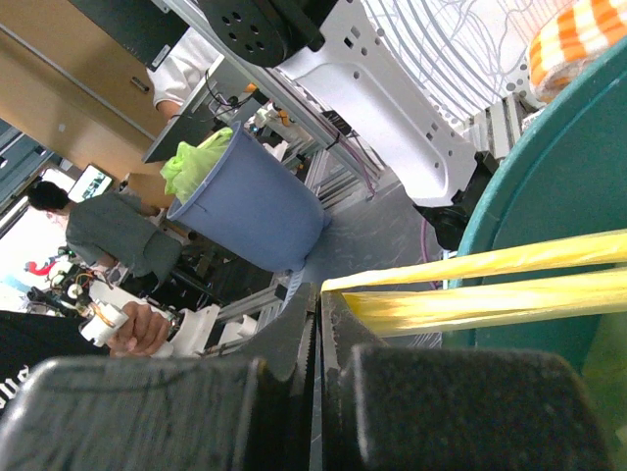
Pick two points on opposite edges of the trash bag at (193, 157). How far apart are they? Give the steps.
True span: about 7.2 cm
Opposite edges: (178, 146), (210, 170)
Span in the image = sqrt((210 - 178)^2 + (170 - 146)^2) = 40 px
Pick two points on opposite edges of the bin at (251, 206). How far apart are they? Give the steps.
True span: about 20.9 cm
Opposite edges: (226, 249), (287, 170)
Span in the image = sqrt((287 - 226)^2 + (249 - 170)^2) = 100 px
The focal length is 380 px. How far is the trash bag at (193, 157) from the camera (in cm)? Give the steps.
Distance = focal length * true span / span in the image = 380 * 7.2 / 40 = 68.4 cm
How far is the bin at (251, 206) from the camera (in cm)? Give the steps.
Distance = focal length * true span / span in the image = 380 * 20.9 / 100 = 79.4 cm
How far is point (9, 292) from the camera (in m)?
3.48
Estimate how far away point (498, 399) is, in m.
0.03
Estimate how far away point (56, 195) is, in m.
2.62
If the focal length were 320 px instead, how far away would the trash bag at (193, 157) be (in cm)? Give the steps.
Distance = focal length * true span / span in the image = 320 * 7.2 / 40 = 57.6 cm
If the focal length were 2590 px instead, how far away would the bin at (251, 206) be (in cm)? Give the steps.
Distance = focal length * true span / span in the image = 2590 * 20.9 / 100 = 541.3 cm
